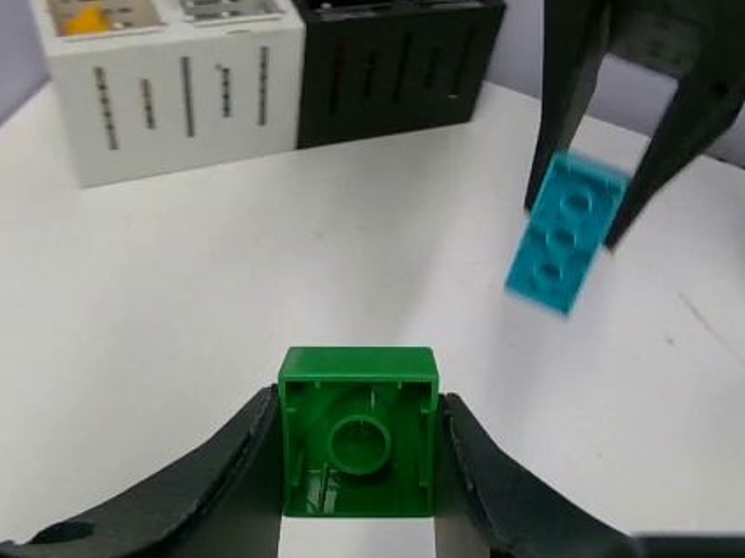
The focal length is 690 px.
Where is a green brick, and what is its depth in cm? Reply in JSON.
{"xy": [361, 405], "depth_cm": 13.8}
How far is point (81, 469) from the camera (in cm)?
43.7
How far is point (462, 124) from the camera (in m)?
0.70
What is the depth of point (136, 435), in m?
0.46
